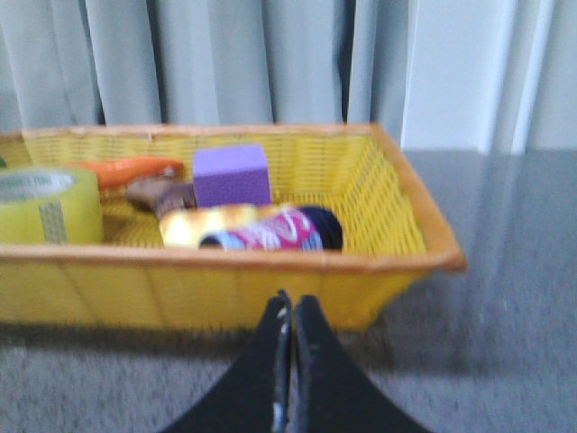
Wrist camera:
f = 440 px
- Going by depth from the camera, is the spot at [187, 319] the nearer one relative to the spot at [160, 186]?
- yes
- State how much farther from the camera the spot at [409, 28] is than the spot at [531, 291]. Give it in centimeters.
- My estimate is 29.6 cm.
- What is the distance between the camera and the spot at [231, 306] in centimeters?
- I'd estimate 22.8 cm.
